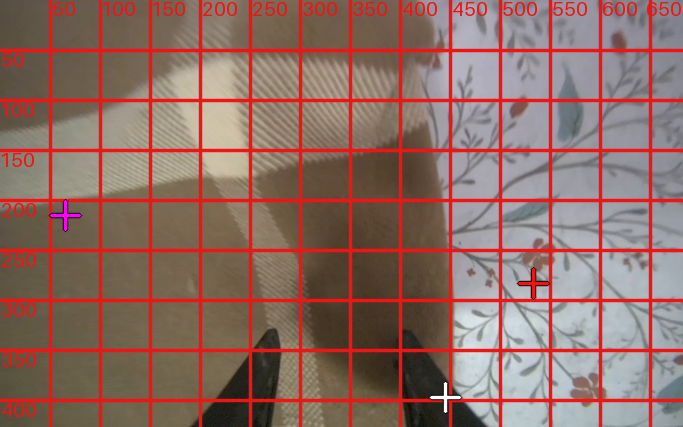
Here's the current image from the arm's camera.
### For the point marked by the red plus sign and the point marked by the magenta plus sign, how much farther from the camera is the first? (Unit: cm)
2.2 cm

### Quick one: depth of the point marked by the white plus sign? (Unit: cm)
6.3 cm

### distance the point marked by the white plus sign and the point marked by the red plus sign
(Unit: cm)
9.3 cm

